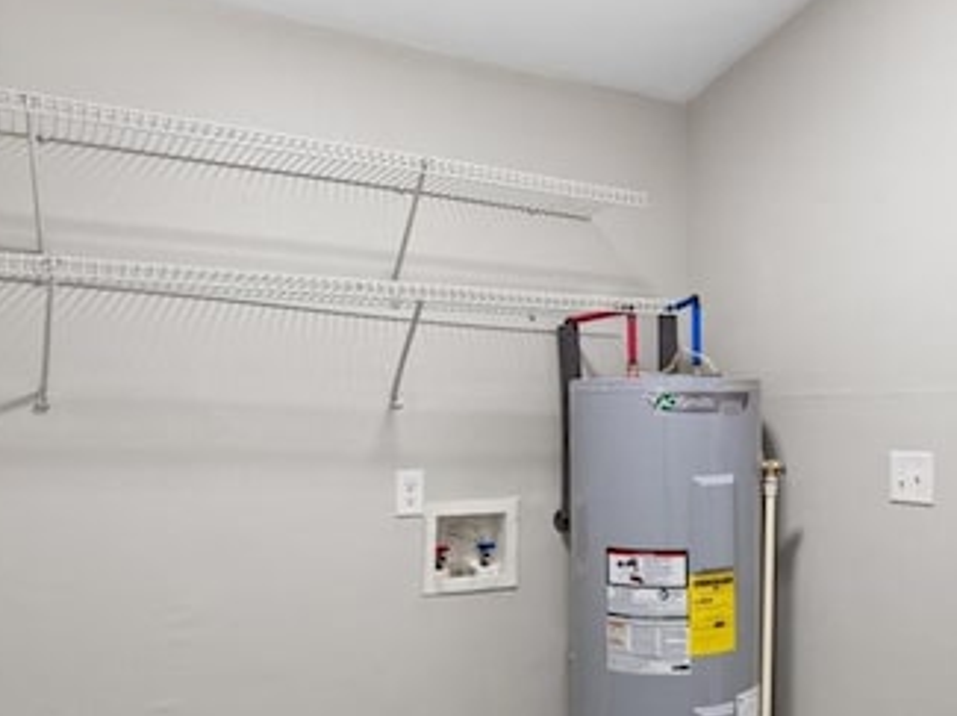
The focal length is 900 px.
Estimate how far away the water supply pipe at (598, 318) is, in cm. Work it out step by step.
Endpoints: (563, 327), (640, 327)
True size ≈ 21.2 cm
Size in pixels = 640 - 563 = 77 px
Depth = focal length * true size / size in pixels = 900 * 21.2 / 77 = 247.8 cm
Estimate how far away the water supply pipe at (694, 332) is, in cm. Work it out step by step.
Endpoints: (691, 293), (691, 367)
True size ≈ 20.7 cm
Size in pixels = 367 - 293 = 74 px
Depth = focal length * true size / size in pixels = 900 * 20.7 / 74 = 251.8 cm
